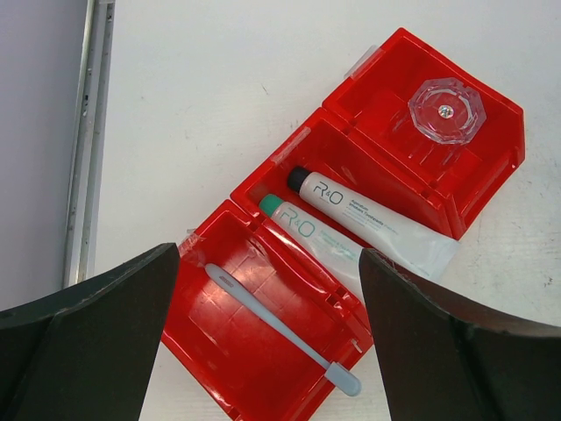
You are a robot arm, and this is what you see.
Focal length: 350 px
[INFO] shallower of the spot at (502, 322) and the spot at (496, 104): spot at (502, 322)
[INFO] shallower of the spot at (203, 333) and the spot at (532, 124): spot at (203, 333)
[INFO] line length the spot at (518, 128) to the spot at (454, 260) (cm): 14
[INFO] the spot at (467, 196) depth estimate (cm): 32
